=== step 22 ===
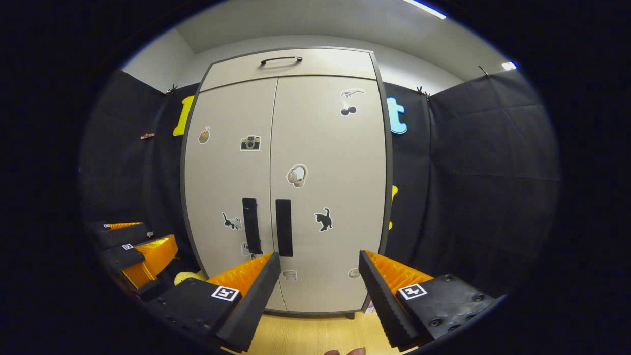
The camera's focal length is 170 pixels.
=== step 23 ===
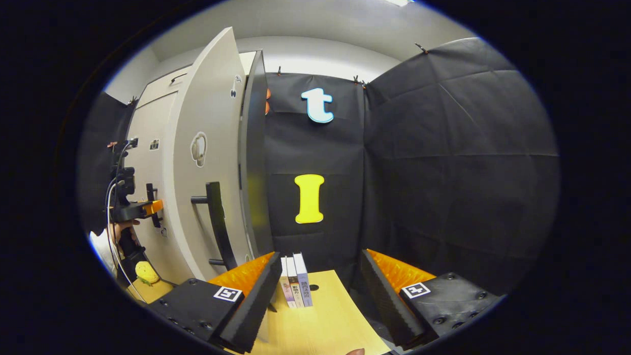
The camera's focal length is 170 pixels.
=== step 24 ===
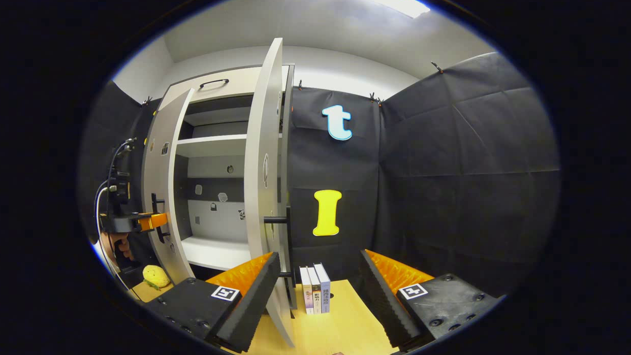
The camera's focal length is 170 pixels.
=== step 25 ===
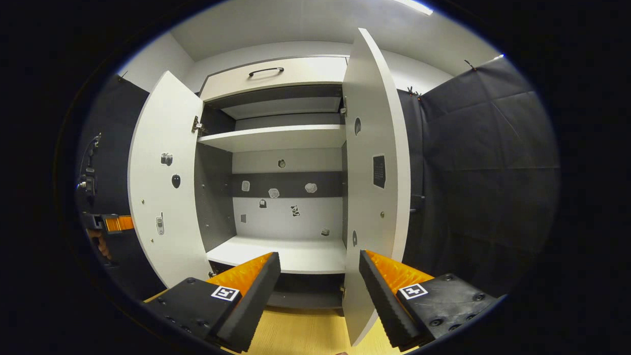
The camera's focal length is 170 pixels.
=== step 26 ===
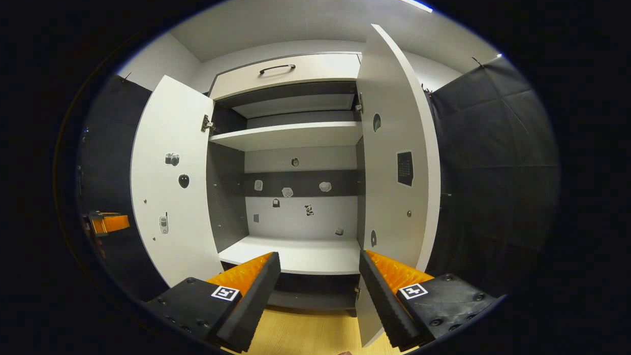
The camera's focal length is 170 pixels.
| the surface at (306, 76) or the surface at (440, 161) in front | The surface at (306, 76) |
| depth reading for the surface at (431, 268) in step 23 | 267 mm |
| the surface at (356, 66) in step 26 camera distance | 175 mm |
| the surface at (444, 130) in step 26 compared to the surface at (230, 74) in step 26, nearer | The surface at (230, 74) in step 26 |
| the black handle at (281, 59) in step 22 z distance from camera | 340 mm |
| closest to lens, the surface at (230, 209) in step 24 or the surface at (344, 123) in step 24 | The surface at (230, 209) in step 24 |
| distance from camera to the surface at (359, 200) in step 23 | 579 mm |
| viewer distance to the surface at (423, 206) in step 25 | 489 mm |
